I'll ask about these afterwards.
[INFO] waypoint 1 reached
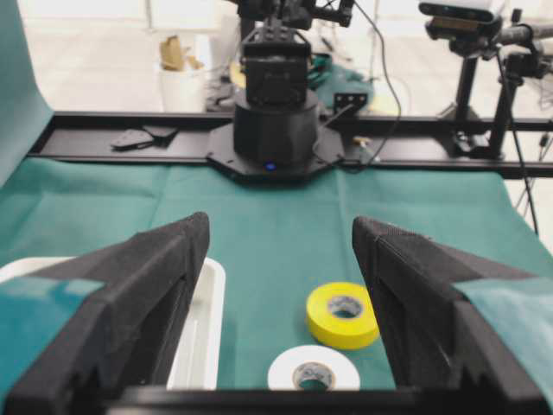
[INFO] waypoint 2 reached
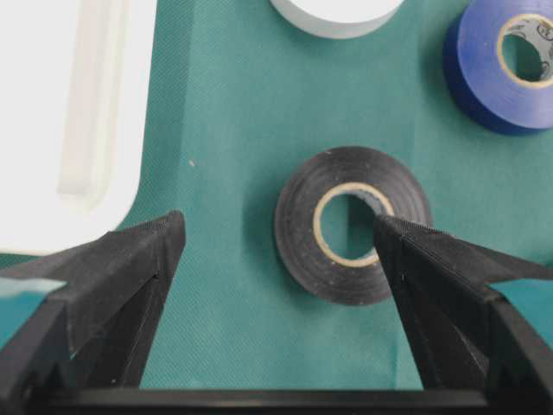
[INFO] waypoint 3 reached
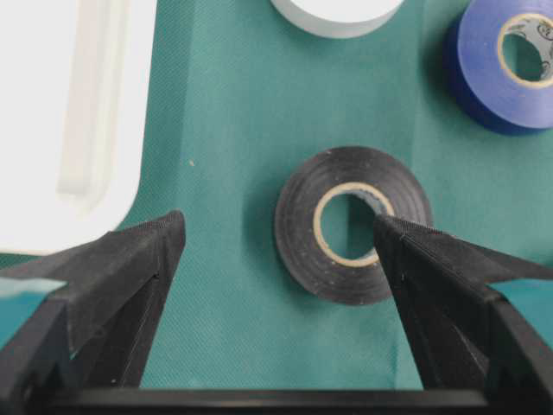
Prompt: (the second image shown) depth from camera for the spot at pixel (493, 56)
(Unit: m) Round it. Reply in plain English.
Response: The estimated depth of the spot at pixel (493, 56) from the camera is 0.26 m.

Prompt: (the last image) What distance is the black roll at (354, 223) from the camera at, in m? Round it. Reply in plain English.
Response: By my estimate, the black roll at (354, 223) is 0.26 m from the camera.

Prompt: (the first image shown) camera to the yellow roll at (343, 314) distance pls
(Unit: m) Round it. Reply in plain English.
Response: The yellow roll at (343, 314) appears at a camera distance of 0.55 m.

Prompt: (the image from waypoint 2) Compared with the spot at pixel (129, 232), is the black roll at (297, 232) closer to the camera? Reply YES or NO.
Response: NO

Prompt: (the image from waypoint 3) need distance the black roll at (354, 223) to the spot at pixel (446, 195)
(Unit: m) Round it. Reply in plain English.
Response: The vector from the black roll at (354, 223) to the spot at pixel (446, 195) has a length of 0.05 m.

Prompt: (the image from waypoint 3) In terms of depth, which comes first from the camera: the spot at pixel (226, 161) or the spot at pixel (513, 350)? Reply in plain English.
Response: Checking the spot at pixel (226, 161) against the spot at pixel (513, 350), the one with less depth is the spot at pixel (513, 350).

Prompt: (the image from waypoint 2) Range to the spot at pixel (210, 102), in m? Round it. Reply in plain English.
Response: In camera coordinates, the spot at pixel (210, 102) has a depth of 0.26 m.

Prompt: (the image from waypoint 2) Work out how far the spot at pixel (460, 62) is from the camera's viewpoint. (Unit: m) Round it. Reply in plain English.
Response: Relative to the camera, the spot at pixel (460, 62) sits at a depth of 0.26 m.

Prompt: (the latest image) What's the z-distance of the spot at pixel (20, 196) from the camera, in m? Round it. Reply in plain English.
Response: Relative to the camera, the spot at pixel (20, 196) sits at a depth of 0.24 m.

